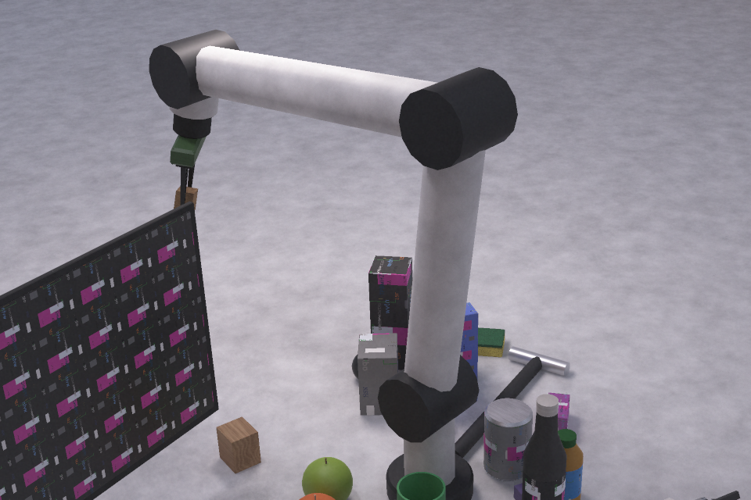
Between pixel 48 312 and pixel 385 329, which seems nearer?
pixel 48 312

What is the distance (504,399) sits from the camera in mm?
1657

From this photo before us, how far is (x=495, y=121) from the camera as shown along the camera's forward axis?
4.259 feet

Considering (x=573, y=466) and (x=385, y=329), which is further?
(x=385, y=329)

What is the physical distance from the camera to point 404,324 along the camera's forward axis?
1.896m

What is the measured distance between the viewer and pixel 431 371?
1484 millimetres

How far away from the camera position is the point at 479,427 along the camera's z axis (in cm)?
173.8

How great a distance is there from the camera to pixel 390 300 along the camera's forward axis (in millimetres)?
1878

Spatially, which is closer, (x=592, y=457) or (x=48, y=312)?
(x=48, y=312)

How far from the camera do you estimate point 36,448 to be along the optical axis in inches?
52.16

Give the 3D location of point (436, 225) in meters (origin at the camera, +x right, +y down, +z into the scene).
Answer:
(0.078, -0.032, 1.366)

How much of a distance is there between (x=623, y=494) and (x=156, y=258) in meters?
0.786

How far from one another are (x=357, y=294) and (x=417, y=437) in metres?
0.709

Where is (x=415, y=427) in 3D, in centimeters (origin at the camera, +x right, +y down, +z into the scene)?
(5.6, 25.4, 151.6)

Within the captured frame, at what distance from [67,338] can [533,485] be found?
660 millimetres

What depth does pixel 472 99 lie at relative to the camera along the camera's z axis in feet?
4.182

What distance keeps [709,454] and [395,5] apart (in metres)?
3.047
